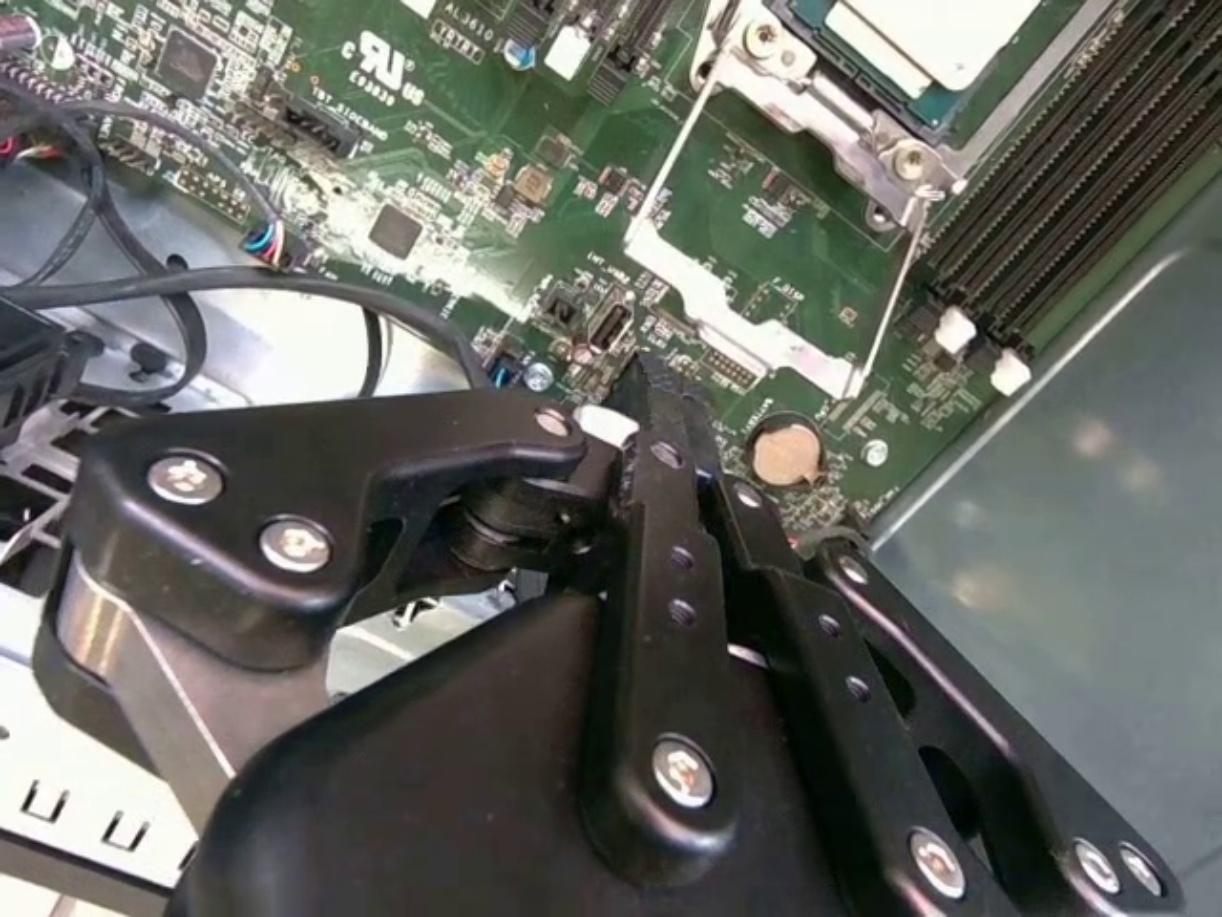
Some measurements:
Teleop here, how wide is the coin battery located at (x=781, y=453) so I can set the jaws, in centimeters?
Approximately 2.1 centimeters
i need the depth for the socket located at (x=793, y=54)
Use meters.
Approximately 0.171 meters
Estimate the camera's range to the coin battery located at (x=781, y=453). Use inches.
Approximately 8.6 inches
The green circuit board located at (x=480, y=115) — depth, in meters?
Approximately 0.181 meters
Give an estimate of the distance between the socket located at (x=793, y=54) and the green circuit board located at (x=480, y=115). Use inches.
Approximately 2.9 inches
